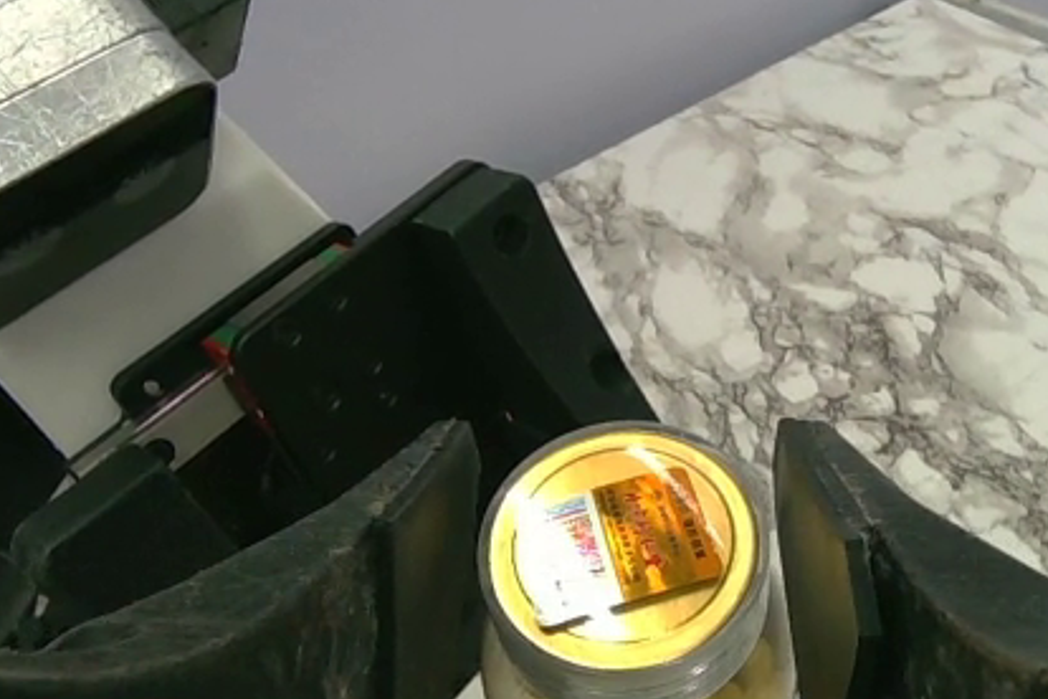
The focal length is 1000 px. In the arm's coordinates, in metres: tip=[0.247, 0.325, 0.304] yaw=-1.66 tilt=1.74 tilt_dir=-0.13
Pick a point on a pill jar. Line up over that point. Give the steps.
Pill jar: pixel (634, 664)
Going straight down, the gripper lands at: (625, 438)
Gap right in the picture ≈ 0.001 m
Gap up in the picture ≈ -0.036 m
Picture right, in the arm's axes = (cos(yaw), sin(yaw)) = (cos(-1.66), sin(-1.66)) = (-0.089, -0.996)
Picture up, in the arm's axes = (-sin(yaw), cos(yaw)) = (0.996, -0.089)
Move = gap right × picture right + gap up × picture up = 0.001 × (-0.089, -0.996) + (-0.036) × (0.996, -0.089) = (-0.036, 0.002) m
Goal = tip + move = (0.247, 0.325) + (-0.036, 0.002) = (0.211, 0.327) m
Distance to move = √((-0.036)² + 0.002²) = 0.036 m
Lined up to begin with (within 0.02 m)? 0.036 ≥ 0.02, so no
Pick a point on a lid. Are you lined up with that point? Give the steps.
Lid: pixel (623, 540)
Going straight down, the gripper lands at: (625, 438)
Gap right in the picture ≈ 0.000 m
Gap up in the picture ≈ -0.019 m
Picture right, in the arm's axes = (cos(yaw), sin(yaw)) = (cos(-1.66), sin(-1.66)) = (-0.089, -0.996)
Picture up, in the arm's axes = (-sin(yaw), cos(yaw)) = (0.996, -0.089)
Move = gap right × picture right + gap up × picture up = 0.000 × (-0.089, -0.996) + (-0.019) × (0.996, -0.089) = (-0.019, 0.002) m
Goal = tip + move = (0.247, 0.325) + (-0.019, 0.002) = (0.228, 0.327) m
Distance to move = √((-0.019)² + 0.002²) = 0.019 m
Lined up (within 0.02 m)? 0.019 < 0.02, so yes
